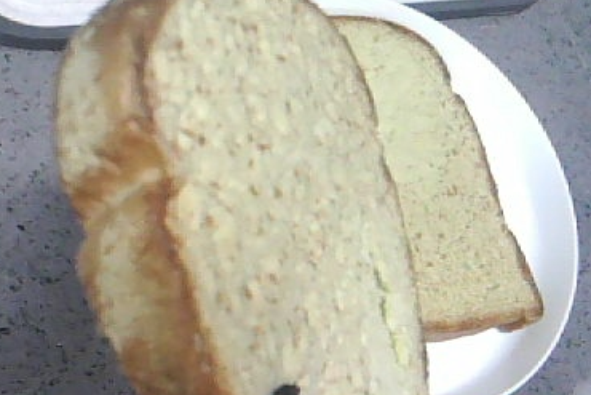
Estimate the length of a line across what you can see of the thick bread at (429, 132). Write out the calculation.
Actual size ≈ 13.3 cm
Endpoints: (399, 26), (487, 329)
Size in the image = √((487 − 399)² + (329 − 26)²) = 316 px
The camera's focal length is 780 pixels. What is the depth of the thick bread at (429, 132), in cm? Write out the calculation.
Depth = focal length × actual size / size in the image = 780 × 13.3 / 316 = 32.8 cm
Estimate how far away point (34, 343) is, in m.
0.267
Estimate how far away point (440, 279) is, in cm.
29.1
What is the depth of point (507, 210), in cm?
34.8
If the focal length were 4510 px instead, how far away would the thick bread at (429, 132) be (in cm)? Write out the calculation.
Depth = focal length × actual size / size in the image = 4510 × 13.3 / 316 = 189.8 cm
